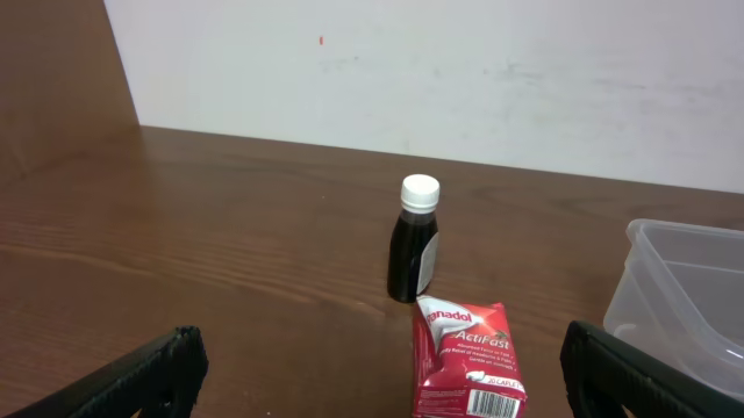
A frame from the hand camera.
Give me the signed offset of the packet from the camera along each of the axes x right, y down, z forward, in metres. 0.058, 0.102, 0.239
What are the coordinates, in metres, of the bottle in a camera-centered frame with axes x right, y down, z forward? 0.032, 0.024, 0.309
